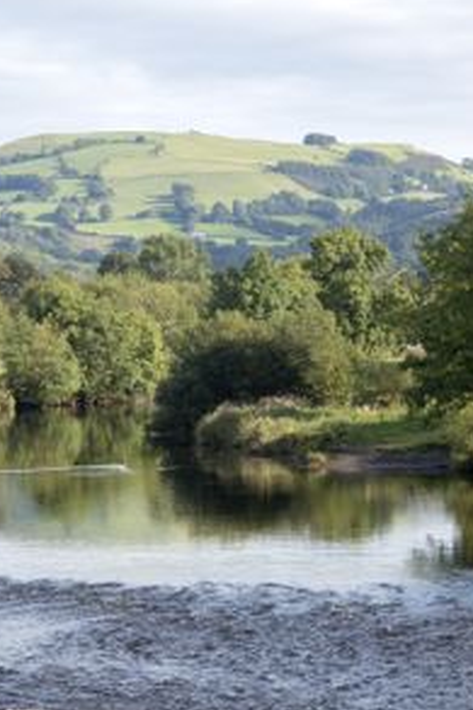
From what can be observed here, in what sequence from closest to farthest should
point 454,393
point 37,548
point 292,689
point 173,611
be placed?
point 292,689 < point 173,611 < point 37,548 < point 454,393

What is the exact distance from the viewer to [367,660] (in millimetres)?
35492

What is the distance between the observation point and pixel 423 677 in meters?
34.0

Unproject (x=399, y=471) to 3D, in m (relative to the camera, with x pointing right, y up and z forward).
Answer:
(7.73, -5.58, 80.29)

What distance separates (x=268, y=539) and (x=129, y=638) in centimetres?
1785

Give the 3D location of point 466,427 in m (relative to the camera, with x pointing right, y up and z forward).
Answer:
(10.91, -3.48, 80.27)

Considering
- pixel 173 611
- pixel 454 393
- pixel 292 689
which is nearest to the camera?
pixel 292 689

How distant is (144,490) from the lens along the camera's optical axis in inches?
2856

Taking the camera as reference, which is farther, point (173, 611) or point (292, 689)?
point (173, 611)

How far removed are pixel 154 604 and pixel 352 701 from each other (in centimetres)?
1186

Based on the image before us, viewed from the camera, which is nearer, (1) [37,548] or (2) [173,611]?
(2) [173,611]

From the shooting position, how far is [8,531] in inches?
2271

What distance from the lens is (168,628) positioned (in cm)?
3929

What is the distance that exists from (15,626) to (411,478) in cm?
3973

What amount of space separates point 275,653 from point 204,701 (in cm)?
475

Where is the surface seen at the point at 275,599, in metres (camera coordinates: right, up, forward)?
(1.00, -6.33, 43.15)

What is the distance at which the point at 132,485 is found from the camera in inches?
2946

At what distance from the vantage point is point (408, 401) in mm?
80496

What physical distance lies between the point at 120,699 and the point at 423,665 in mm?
6857

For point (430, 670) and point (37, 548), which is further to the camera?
point (37, 548)

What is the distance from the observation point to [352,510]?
6450cm

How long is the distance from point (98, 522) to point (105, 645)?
76.4ft
